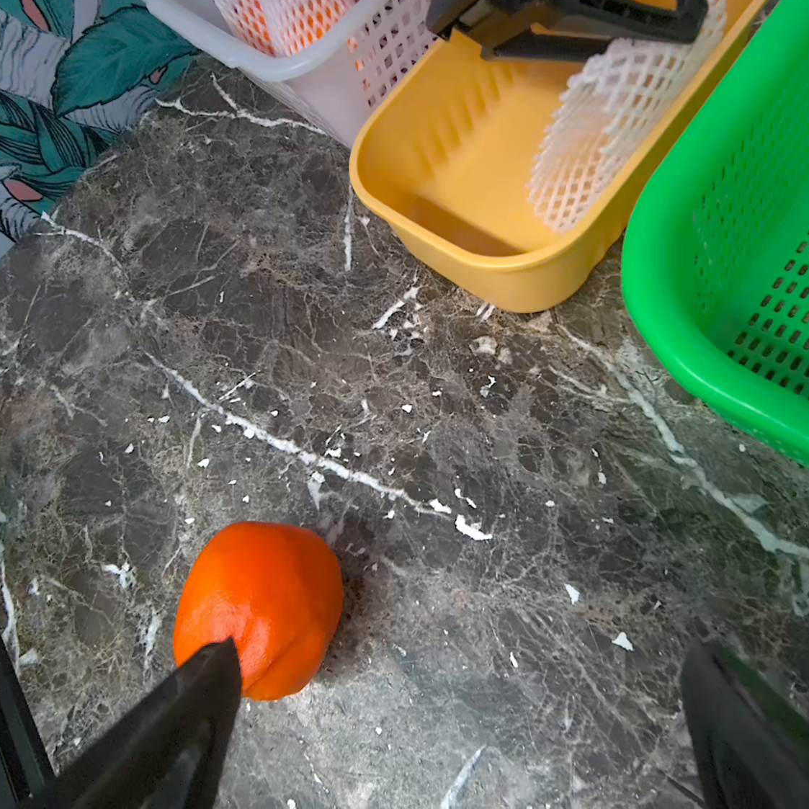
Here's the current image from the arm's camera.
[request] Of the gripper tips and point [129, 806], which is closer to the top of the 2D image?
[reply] the gripper tips
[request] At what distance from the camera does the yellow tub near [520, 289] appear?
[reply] 10 inches
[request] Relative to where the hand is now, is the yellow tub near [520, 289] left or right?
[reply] right
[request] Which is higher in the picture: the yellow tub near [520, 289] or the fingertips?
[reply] the yellow tub near [520, 289]
